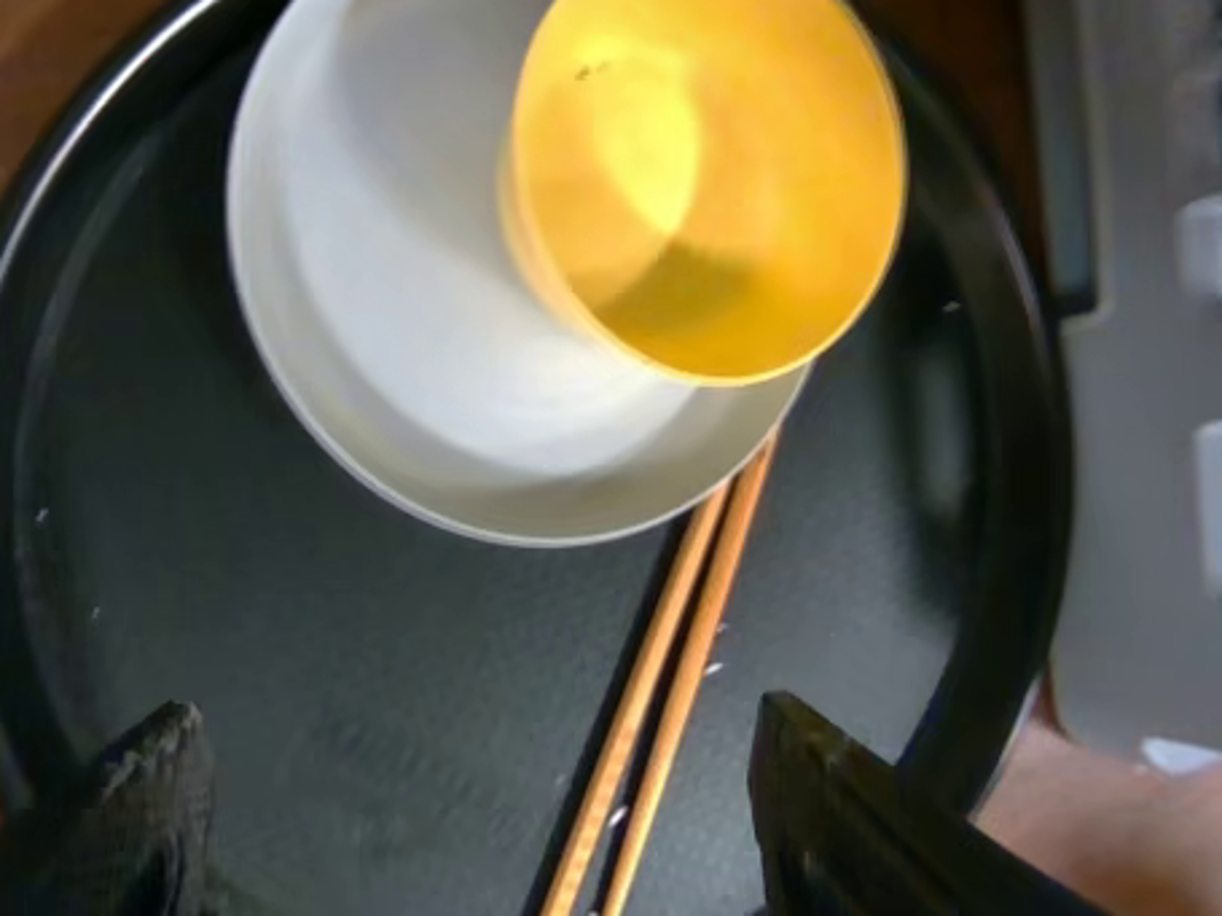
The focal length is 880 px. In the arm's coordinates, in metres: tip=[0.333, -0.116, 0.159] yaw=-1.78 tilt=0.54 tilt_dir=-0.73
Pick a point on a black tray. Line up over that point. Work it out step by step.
Black tray: pixel (178, 565)
Where the gripper would land: (319, 554)
Gap right in the picture ≈ -0.038 m
Gap up in the picture ≈ -0.002 m
Picture right, in the arm's axes = (cos(yaw), sin(yaw)) = (cos(-1.78), sin(-1.78)) = (-0.208, -0.978)
Picture up, in the arm's axes = (-sin(yaw), cos(yaw)) = (0.978, -0.208)
Move = gap right · picture right + gap up · picture up = -0.038 · (-0.208, -0.978) + (-0.002) · (0.978, -0.208) = (0.006, 0.038) m
Target = tip + move = (0.333, -0.116) + (0.006, 0.038) = (0.339, -0.078) m
Length of the move = √(0.006² + 0.038²) = 0.038 m
Lined up before moving (within 0.02 m)? 0.038 ≥ 0.02, so no
